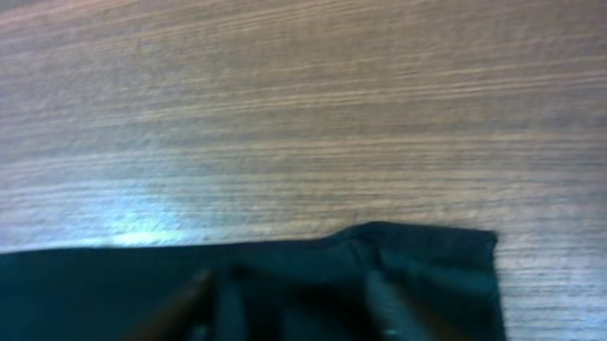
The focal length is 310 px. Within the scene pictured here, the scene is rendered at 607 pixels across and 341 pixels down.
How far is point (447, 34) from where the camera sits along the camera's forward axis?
0.12m

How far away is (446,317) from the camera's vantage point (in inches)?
3.69

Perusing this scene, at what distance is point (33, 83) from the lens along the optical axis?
6.20 inches

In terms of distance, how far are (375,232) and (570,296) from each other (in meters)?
0.06

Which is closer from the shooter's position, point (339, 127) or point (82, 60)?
point (339, 127)

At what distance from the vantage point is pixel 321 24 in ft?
0.44

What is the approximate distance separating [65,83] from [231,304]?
138mm

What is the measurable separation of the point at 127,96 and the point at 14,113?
0.07 m

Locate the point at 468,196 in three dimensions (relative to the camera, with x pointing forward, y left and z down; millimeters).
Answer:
(104, -57, 9)

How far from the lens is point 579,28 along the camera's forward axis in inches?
4.41

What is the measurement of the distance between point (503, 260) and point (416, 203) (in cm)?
3.1

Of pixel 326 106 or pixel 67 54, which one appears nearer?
pixel 326 106

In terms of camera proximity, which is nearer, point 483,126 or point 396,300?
point 396,300

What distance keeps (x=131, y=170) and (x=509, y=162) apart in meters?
0.15

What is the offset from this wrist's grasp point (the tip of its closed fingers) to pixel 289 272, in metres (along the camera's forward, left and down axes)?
(0.011, 0.004, 0.000)

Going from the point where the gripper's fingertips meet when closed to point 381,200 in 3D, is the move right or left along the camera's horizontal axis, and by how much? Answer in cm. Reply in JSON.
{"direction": "right", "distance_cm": 2.9}

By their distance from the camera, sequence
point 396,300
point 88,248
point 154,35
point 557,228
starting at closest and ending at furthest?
point 396,300
point 557,228
point 88,248
point 154,35

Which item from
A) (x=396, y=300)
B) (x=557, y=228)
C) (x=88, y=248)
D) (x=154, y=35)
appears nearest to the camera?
(x=396, y=300)

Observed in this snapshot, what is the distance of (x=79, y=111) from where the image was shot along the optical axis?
5.78 inches

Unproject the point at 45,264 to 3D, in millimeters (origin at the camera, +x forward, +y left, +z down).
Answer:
(127, 106, 40)

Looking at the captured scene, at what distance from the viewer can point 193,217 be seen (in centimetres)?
12.1

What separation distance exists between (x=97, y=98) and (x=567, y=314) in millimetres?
201

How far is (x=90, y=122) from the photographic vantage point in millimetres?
144

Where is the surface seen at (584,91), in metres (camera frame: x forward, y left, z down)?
(0.106, -0.099, -0.027)

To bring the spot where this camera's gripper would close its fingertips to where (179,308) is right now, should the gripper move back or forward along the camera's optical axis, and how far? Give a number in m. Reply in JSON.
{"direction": "back", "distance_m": 0.029}

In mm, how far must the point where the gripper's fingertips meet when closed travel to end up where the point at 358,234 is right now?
26

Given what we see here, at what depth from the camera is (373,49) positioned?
126 mm
